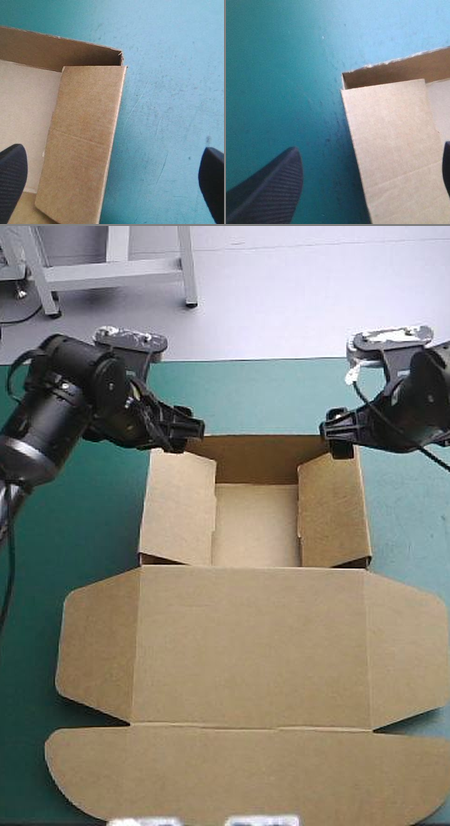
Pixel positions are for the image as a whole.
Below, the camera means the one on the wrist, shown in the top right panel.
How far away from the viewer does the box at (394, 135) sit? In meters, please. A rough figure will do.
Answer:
around 0.22 meters
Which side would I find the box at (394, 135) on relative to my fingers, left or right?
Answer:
right
